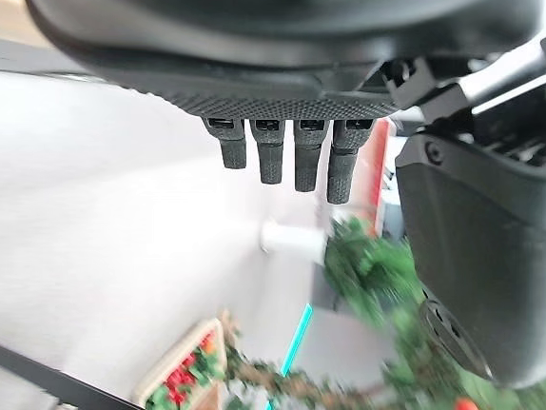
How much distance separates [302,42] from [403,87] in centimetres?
2.5

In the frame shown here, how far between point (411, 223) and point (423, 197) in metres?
0.01

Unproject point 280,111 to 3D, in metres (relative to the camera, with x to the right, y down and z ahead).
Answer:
(0.002, -0.027, 0.084)

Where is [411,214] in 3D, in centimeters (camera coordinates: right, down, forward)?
(3.8, 0.3, 7.7)

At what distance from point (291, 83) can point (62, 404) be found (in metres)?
0.62

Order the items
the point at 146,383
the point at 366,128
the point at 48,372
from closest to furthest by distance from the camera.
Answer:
the point at 366,128 → the point at 48,372 → the point at 146,383

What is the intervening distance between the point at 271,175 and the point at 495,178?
14.3 centimetres

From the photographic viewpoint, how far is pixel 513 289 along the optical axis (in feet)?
0.19

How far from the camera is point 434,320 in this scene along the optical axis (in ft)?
0.30

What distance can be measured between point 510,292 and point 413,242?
0.089 feet

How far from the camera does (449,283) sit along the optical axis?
2.92 inches

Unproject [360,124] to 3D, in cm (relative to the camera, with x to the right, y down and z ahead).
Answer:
(3.5, -3.3, 11.5)

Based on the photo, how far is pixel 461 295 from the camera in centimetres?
7.2

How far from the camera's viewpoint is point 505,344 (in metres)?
0.07

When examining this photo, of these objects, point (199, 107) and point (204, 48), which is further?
point (199, 107)

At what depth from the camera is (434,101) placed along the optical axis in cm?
5.6

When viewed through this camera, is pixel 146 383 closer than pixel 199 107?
No

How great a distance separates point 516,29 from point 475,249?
4.2 centimetres

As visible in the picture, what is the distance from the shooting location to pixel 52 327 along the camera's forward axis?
75.7 cm

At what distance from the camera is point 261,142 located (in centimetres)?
15.2

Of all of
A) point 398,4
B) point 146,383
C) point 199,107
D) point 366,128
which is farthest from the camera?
point 146,383

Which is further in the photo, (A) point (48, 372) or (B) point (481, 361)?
(A) point (48, 372)

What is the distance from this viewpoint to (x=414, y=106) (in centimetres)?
5.9
